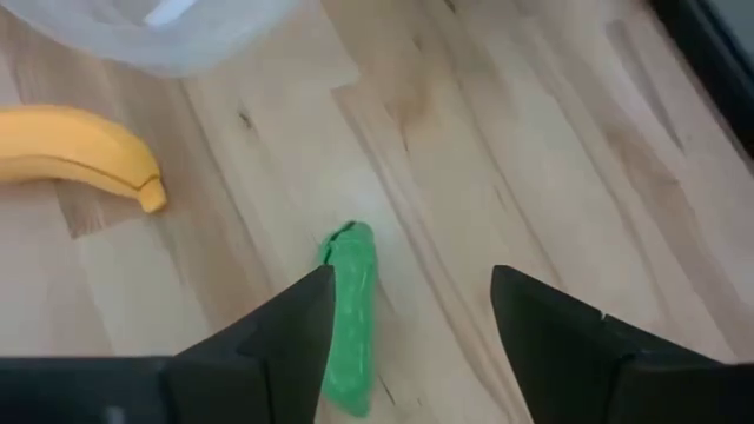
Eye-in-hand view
How far ahead of the fingertips is the banana, measured along the gripper's pointing direction? Answer in inches. Roughly is fine. Digits only.
Answer: 3
How far forward until the jaws are level with the glossy green toy vegetable? Answer in inches. Roughly is fine. Digits only.
Answer: 3
Before grasping the banana, what lateral and vertical alignment move is needed? Answer in inches. Roughly is fine. Digits only. Use signs: + is right and down.
Answer: [-6, -1]
